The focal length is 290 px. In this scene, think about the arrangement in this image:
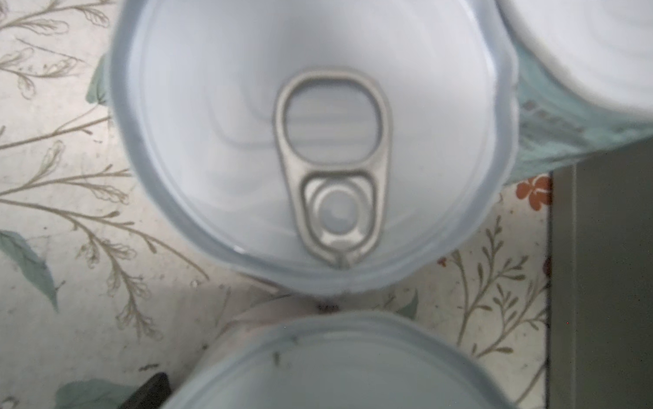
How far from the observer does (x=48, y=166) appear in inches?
3.89

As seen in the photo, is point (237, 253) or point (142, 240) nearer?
point (237, 253)

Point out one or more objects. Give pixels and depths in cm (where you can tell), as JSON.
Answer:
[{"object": "floral mat", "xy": [1, 187], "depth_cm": 9.5}, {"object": "white-lidded can", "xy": [339, 381]}]

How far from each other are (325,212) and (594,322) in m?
0.11

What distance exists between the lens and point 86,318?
91mm

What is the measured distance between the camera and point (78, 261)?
0.310ft

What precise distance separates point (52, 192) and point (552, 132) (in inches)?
6.05

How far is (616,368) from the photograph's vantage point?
94mm

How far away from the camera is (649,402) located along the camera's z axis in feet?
0.28

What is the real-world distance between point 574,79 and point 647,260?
0.07 m

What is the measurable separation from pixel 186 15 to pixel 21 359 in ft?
0.37

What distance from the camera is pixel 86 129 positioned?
10.3cm

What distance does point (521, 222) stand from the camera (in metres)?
0.12

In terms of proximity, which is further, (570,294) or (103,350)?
(570,294)

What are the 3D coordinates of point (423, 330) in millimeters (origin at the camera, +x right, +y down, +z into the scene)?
(35, 44, 109)

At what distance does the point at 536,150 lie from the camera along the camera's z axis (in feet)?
0.28

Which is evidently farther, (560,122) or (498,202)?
(498,202)

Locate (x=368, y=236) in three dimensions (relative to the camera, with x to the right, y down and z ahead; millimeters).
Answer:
(7, 5, 52)
